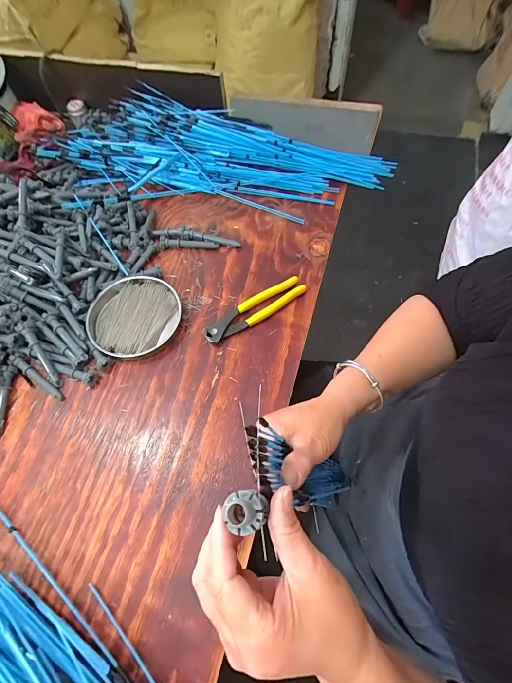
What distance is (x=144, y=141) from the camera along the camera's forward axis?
0.635 meters

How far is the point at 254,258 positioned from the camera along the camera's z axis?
556 millimetres

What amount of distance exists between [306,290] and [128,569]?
418 mm

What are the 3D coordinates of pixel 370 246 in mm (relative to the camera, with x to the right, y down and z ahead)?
(524, -437, 1557)

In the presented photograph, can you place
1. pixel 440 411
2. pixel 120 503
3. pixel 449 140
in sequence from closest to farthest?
pixel 440 411 → pixel 120 503 → pixel 449 140

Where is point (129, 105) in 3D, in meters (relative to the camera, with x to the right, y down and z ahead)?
(-0.234, -0.434, 0.626)

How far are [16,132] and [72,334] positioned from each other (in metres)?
0.521

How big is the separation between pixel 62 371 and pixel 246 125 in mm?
543

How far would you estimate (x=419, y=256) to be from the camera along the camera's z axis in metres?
1.634

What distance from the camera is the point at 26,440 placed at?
1.422ft

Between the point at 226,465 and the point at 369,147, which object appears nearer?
the point at 226,465

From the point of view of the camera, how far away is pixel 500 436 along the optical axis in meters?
0.238

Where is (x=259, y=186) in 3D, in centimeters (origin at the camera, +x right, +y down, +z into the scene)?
(0.7, -28.5, 62.4)

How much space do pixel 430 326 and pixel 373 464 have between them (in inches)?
8.34

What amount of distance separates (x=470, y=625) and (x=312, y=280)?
16.66 inches

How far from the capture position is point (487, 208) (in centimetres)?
91.0

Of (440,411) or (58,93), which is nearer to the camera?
(440,411)

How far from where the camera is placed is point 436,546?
26.2 centimetres

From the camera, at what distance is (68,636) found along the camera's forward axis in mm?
331

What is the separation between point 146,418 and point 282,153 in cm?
51.9

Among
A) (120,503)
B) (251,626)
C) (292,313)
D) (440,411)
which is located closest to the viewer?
(251,626)

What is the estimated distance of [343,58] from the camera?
1.507 meters
